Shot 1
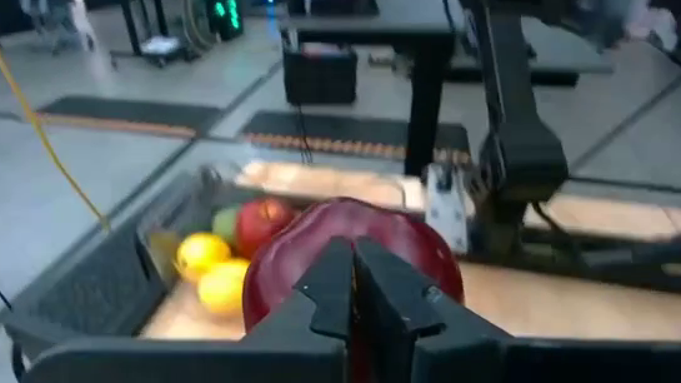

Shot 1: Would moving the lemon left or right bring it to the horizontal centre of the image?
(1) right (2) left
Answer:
(1)
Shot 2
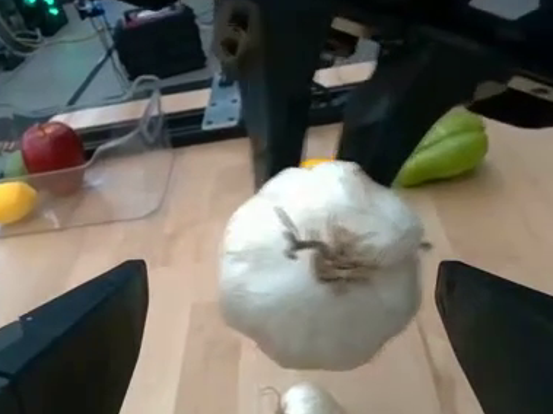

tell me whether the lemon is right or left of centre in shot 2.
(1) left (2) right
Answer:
(1)
